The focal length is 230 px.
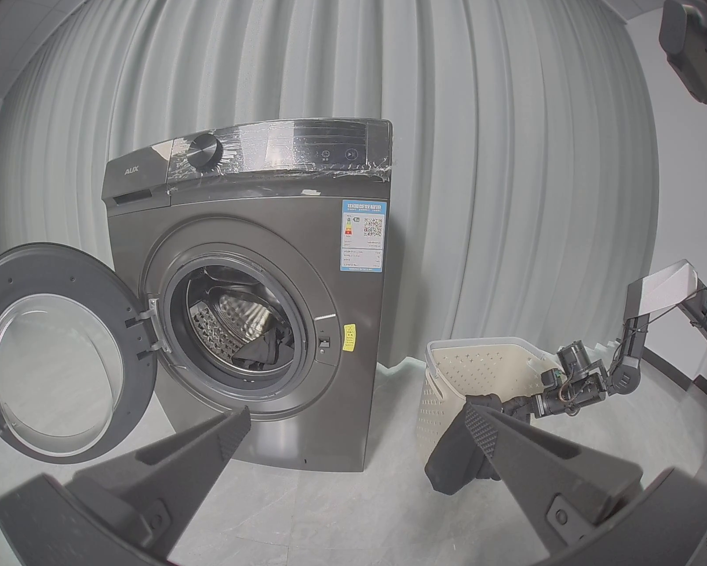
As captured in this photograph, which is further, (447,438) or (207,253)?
(447,438)

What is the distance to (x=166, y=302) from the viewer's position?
0.39 meters

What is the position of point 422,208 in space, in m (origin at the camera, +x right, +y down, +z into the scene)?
(0.277, -0.301, 0.876)

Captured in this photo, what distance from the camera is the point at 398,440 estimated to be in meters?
0.66

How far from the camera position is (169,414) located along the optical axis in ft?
1.59

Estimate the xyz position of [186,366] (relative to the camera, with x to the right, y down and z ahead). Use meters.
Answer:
(-0.389, 0.189, 0.434)

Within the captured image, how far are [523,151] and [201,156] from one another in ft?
3.90

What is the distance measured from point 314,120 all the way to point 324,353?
39.5 centimetres

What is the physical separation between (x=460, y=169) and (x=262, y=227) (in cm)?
81.8

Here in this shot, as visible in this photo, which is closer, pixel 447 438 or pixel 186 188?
pixel 186 188

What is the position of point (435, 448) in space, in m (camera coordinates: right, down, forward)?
(0.200, 0.397, 0.448)

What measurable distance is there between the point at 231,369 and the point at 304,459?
1.037ft

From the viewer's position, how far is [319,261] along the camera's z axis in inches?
14.15

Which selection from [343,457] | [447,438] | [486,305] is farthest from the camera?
[486,305]

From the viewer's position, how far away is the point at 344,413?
0.45 m

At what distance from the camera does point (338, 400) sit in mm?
441

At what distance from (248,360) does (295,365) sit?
0.801 ft

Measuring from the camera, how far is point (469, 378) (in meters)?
0.68

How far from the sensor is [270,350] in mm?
606

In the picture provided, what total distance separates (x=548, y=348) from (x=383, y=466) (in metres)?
1.22

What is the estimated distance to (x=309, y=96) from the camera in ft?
2.27

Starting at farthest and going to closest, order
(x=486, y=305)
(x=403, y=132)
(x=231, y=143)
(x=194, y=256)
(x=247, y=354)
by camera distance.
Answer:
(x=486, y=305) → (x=403, y=132) → (x=247, y=354) → (x=194, y=256) → (x=231, y=143)

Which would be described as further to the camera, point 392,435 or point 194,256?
point 392,435
